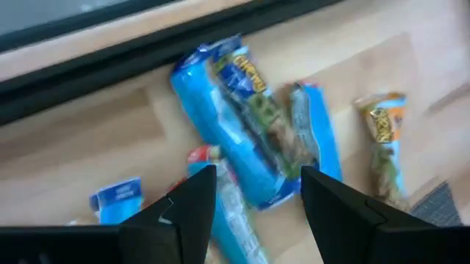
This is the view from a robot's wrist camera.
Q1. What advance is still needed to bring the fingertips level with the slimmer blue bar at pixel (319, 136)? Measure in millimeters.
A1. 87mm

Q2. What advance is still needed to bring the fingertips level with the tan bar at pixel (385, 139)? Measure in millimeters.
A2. 104mm

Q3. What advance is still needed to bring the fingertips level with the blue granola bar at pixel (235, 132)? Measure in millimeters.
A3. 66mm

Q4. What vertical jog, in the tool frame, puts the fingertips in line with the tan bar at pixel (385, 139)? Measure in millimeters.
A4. 23mm down

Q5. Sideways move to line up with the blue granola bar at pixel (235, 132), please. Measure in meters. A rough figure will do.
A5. 0.01m to the left

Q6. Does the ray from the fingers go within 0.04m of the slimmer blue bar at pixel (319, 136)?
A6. no

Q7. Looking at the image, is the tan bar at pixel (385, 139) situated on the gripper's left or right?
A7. right

